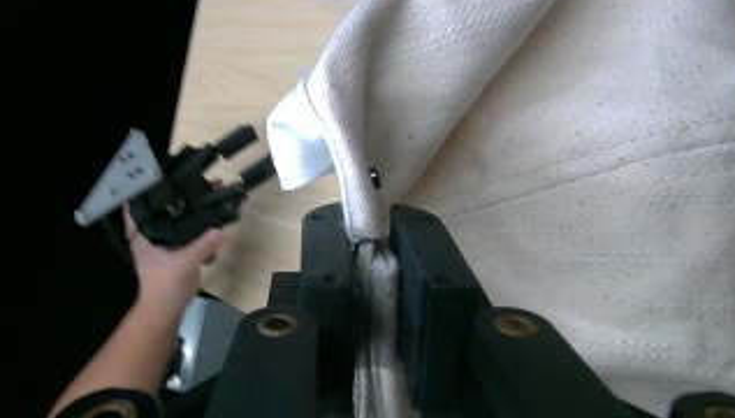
> Depth-wise, how much farther is pixel (x=634, y=5) than pixel (x=573, y=372), in m? A rough figure will do. Answer in JSON.
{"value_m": 0.12}
> From the camera, how far is pixel (x=346, y=354), in m? A rough figure will do. Answer in JSON.
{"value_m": 0.08}
> Find the distance between pixel (x=592, y=175) and the camera. Use m. A rough figure will do. Answer in JSON.
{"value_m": 0.18}
